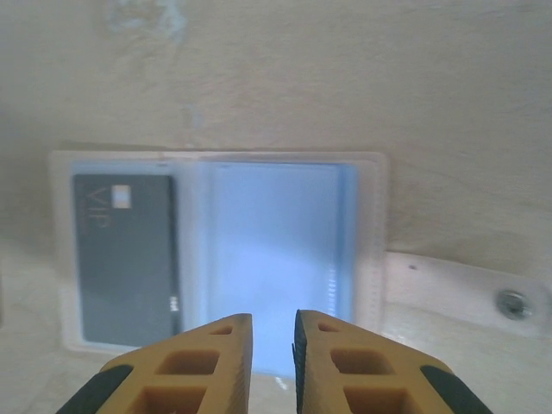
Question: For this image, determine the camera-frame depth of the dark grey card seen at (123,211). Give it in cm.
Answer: Looks like 16.9 cm.

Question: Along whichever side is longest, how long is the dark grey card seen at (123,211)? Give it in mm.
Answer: About 89 mm, I think.

